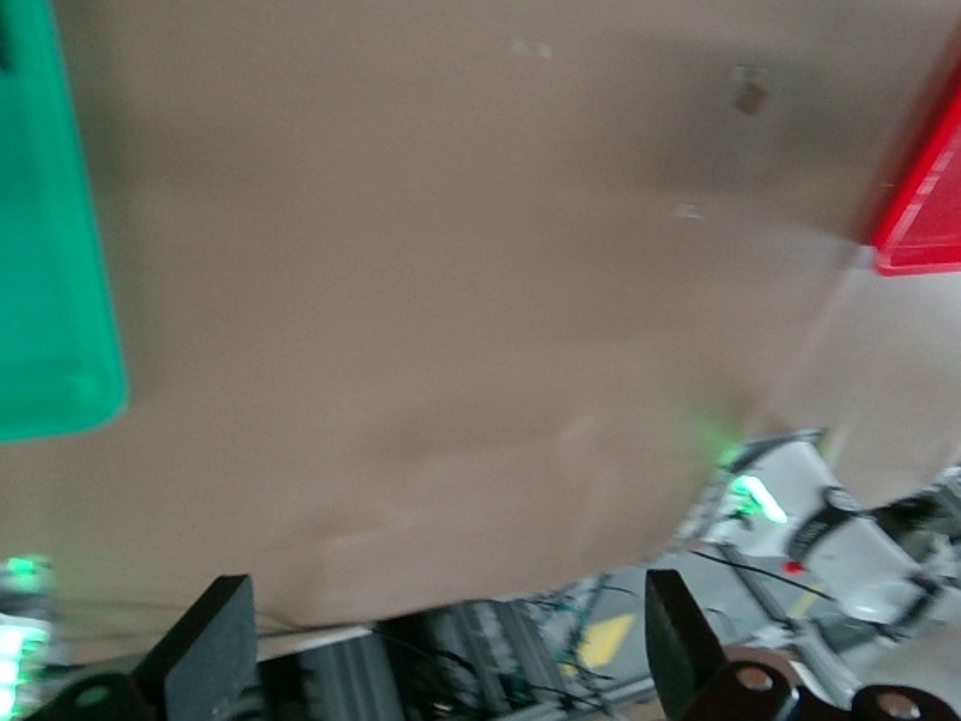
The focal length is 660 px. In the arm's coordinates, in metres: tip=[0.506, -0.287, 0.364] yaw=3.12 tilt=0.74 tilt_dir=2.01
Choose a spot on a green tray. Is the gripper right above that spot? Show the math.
Green tray: at (33, 359)
Where the gripper would land: (252, 77)
Offset right in the image ≈ -0.196 m
Offset up in the image ≈ -0.164 m
Image right, in the arm's axes = (cos(yaw), sin(yaw)) = (cos(3.12), sin(3.12)) = (-1.000, 0.022)
Image up, in the arm's axes = (-sin(yaw), cos(yaw)) = (-0.022, -1.000)
Move = offset right × image right + offset up × image up = -0.196 × (-1.000, 0.022) + (-0.164) × (-0.022, -1.000) = (0.200, 0.160) m
Goal = tip + move = (0.506, -0.287) + (0.200, 0.160) = (0.706, -0.127) m
Distance to move = √(0.200² + 0.160²) = 0.256 m
Lined up (within 0.02 m)? 0.256 ≥ 0.02, so no
